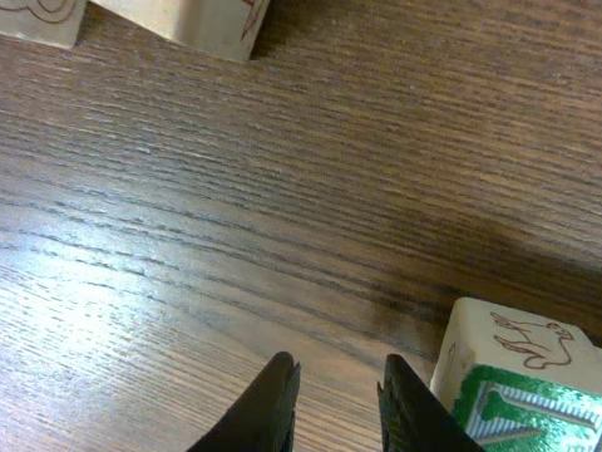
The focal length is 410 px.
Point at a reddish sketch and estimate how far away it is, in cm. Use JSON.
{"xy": [538, 344], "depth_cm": 8.3}
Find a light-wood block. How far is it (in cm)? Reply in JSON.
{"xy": [43, 20], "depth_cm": 9.6}
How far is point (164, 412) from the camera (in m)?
0.129
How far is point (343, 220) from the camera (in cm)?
10.2
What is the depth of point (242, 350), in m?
0.117
